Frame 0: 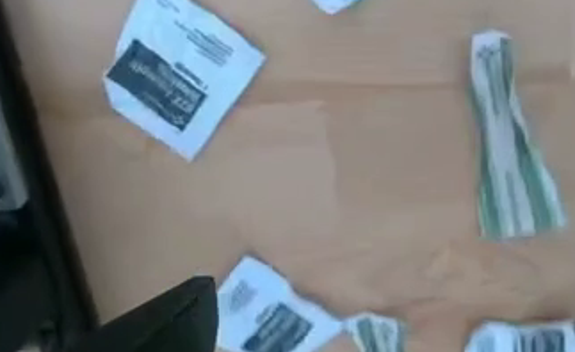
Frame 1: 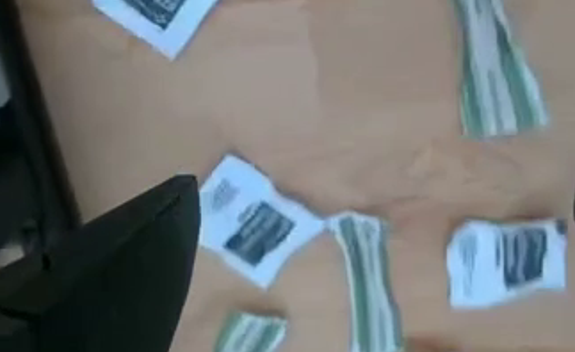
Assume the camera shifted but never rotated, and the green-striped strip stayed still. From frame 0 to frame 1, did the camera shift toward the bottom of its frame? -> yes
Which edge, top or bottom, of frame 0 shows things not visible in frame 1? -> top
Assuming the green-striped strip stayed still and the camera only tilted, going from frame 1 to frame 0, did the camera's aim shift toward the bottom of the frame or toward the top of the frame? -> toward the top of the frame
